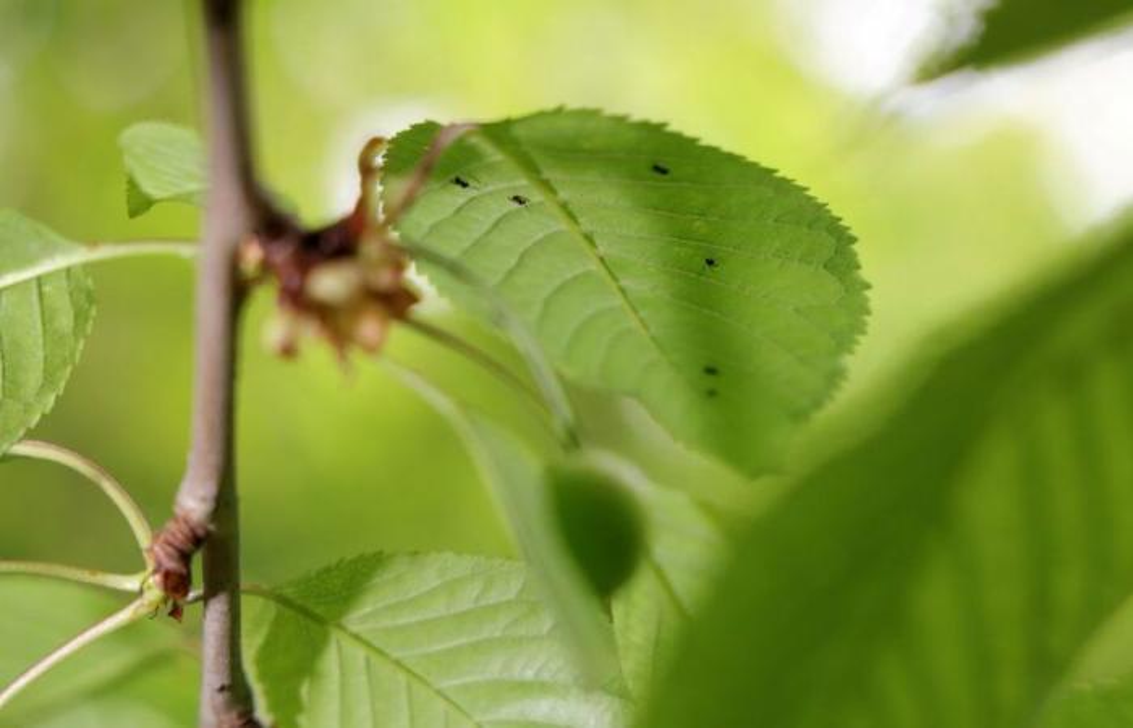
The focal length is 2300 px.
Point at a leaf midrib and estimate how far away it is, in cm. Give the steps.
Pixel: (581, 235)
Endpoints: (481, 128), (688, 384)
Size in pixels = sqrt((688 - 481)**2 + (384 - 128)**2) = 329 px
True size ~ 3.7 cm
Distance from the camera = focal length * true size / size in pixels = 2300 * 3.7 / 329 = 25.9 cm
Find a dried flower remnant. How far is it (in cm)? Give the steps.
Pixel: (337, 274)
Endpoints: (295, 355), (384, 139)
Size in pixels = sqrt((384 - 295)**2 + (355 - 139)**2) = 234 px
True size ~ 2.2 cm
Distance from the camera = focal length * true size / size in pixels = 2300 * 2.2 / 234 = 21.6 cm
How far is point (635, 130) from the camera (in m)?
0.253
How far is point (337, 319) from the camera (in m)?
0.219
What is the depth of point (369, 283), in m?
0.218
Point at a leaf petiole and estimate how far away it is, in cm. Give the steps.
Pixel: (517, 338)
Endpoints: (407, 241), (578, 445)
Size in pixels = sqrt((578 - 407)**2 + (445 - 241)**2) = 266 px
True size ~ 2.6 cm
Distance from the camera = focal length * true size / size in pixels = 2300 * 2.6 / 266 = 22.5 cm
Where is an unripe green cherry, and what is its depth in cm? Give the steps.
Pixel: (596, 521)
Endpoints: (570, 460), (623, 583)
Size in pixels = sqrt((623 - 570)**2 + (583 - 460)**2) = 134 px
True size ~ 1.2 cm
Distance from the camera = focal length * true size / size in pixels = 2300 * 1.2 / 134 = 20.6 cm
